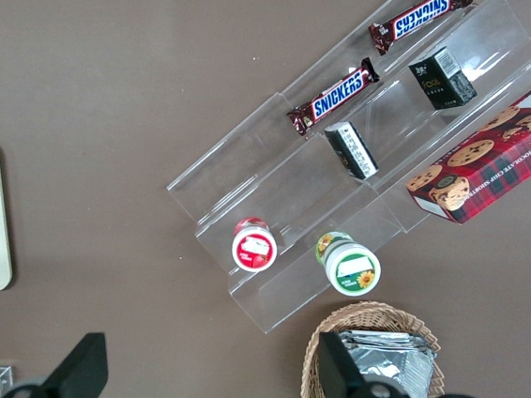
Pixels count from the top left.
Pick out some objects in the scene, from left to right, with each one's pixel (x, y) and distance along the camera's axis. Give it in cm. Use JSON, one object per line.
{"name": "white red-labeled jar", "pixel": [254, 249], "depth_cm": 40.0}
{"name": "brown chocolate bar", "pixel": [307, 114], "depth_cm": 50.9}
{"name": "small black box", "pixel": [343, 137], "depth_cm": 42.6}
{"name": "white red-labeled jar", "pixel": [350, 267], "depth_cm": 37.0}

